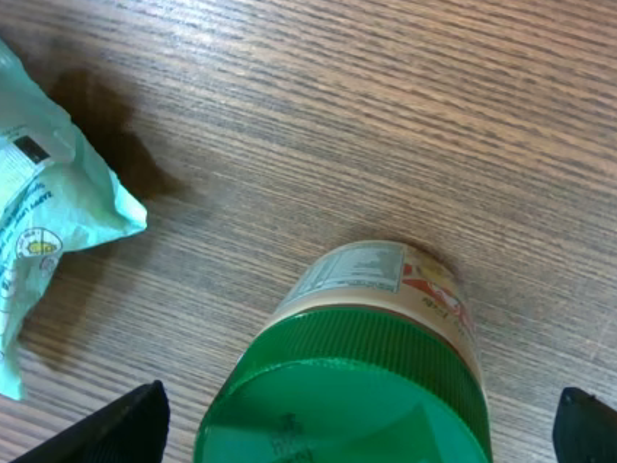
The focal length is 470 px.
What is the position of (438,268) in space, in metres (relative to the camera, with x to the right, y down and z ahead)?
(0.044, 0.013, 0.156)

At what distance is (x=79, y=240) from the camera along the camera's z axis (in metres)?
0.161

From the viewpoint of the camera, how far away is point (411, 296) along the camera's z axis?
0.119 m

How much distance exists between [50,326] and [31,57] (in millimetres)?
111

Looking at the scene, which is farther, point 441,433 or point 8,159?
point 8,159

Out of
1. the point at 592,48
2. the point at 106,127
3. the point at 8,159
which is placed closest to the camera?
the point at 592,48

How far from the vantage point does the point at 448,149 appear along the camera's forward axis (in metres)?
0.154

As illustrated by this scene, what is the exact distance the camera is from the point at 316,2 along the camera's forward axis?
153 millimetres

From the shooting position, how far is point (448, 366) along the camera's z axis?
9.8 centimetres

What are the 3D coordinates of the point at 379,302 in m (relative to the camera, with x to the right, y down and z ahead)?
(0.017, 0.017, 0.112)

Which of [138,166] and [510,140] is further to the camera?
[138,166]

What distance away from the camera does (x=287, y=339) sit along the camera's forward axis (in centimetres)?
10.0

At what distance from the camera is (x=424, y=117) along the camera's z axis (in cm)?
15.3

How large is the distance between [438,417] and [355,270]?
0.054 meters

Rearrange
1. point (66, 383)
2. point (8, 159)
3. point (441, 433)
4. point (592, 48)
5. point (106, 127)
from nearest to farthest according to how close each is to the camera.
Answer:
point (441, 433), point (592, 48), point (8, 159), point (106, 127), point (66, 383)

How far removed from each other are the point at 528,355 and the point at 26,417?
0.752ft

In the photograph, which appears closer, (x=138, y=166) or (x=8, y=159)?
(x=8, y=159)

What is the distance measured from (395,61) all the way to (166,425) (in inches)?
4.81

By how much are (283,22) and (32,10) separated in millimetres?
93

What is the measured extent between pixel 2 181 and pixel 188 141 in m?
0.058

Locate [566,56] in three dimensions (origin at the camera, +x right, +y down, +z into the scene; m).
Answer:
(0.080, -0.054, 0.137)

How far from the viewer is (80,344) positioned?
216mm

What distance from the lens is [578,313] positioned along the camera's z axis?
15.6 centimetres
